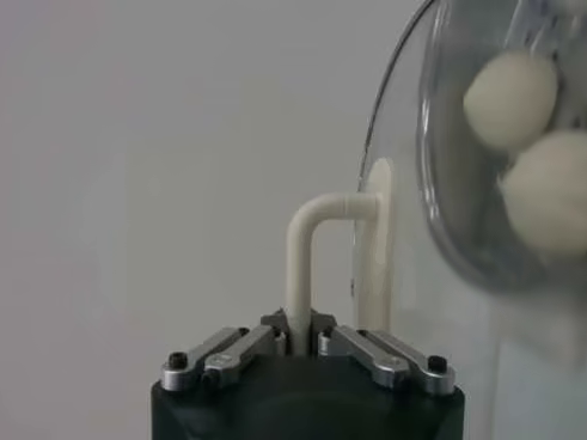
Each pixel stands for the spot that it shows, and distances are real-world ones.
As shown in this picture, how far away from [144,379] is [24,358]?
7.09 inches

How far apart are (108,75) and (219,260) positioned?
0.303 m

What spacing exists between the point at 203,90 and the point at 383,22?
0.868 ft

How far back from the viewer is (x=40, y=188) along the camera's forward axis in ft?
1.809

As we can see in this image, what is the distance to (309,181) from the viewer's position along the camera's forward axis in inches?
22.37

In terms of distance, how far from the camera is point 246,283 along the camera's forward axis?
0.578 metres

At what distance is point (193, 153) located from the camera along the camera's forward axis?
0.558m

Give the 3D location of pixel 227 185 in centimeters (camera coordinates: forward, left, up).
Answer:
(56.5, 9.5, 4.9)

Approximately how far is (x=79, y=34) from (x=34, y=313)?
40.8cm

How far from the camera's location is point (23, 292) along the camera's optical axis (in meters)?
0.561

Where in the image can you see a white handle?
[299, 260]

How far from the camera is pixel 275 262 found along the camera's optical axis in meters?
0.578

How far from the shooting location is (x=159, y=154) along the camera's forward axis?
1.826 feet

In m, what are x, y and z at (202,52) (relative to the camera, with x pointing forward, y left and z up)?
(0.544, 0.127, 0.234)

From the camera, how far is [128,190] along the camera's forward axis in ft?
1.835
